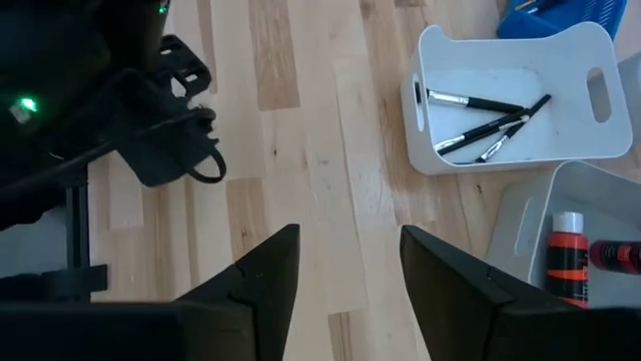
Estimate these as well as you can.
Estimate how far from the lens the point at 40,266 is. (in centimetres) It's roughly 32.6 cm from the lens.
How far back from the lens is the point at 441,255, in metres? Depth: 0.081 m.
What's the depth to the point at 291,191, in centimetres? Close to 35.2 cm.
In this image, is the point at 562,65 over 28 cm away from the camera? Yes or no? yes
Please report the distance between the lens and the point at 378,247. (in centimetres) Somewhere near 34.9 cm.
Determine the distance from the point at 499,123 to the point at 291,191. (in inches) ~9.6 in
